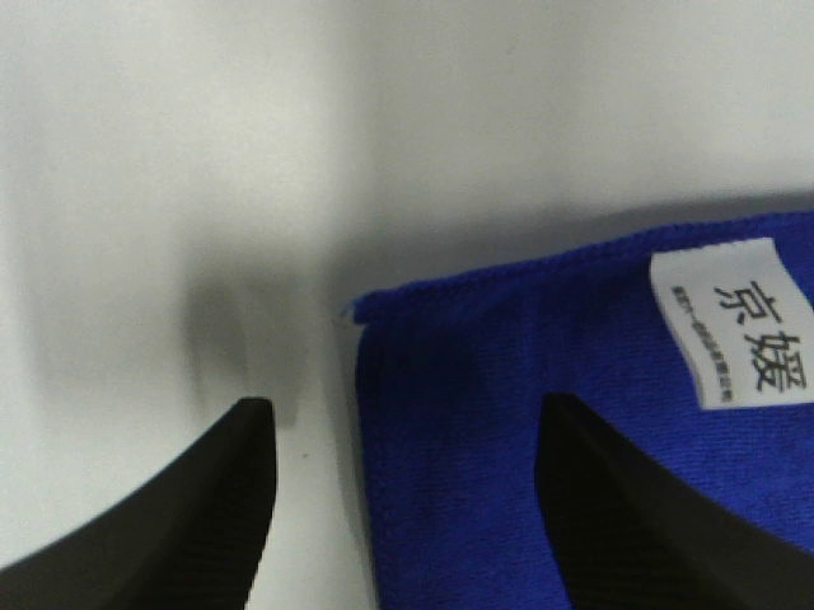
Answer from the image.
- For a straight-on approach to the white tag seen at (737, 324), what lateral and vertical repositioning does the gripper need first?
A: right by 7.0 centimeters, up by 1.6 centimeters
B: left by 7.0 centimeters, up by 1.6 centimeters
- A
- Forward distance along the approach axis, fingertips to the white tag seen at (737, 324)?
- 1.8 centimeters
